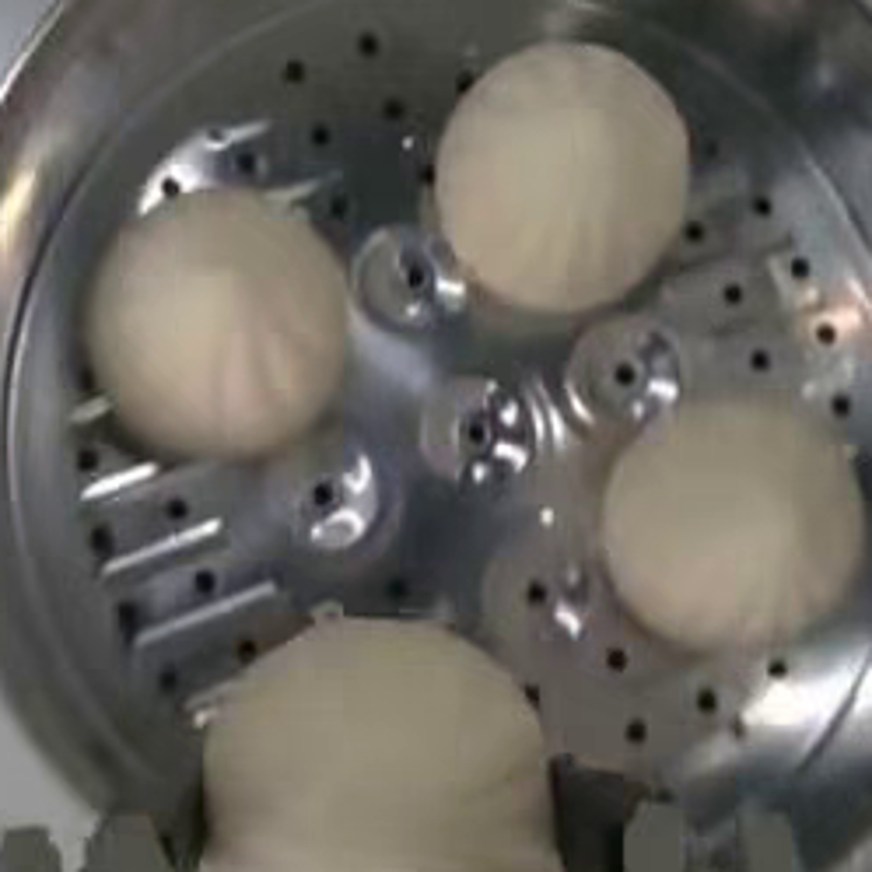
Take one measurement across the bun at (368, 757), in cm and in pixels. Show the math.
Actual span: about 6.9 cm
Opposite edges: (205, 761), (545, 754)
Span in pixels = sqrt((545 - 205)^2 + (761 - 754)^2) = 340 px
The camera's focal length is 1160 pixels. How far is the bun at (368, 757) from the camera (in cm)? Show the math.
Distance from the camera = focal length * actual span / span in pixels = 1160 * 6.9 / 340 = 23.5 cm
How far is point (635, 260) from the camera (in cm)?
33.8
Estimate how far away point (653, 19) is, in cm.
36.2
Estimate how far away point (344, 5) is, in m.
0.360
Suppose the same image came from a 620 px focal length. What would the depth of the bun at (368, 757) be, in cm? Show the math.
Distance from the camera = focal length * actual span / span in pixels = 620 * 6.9 / 340 = 12.6 cm
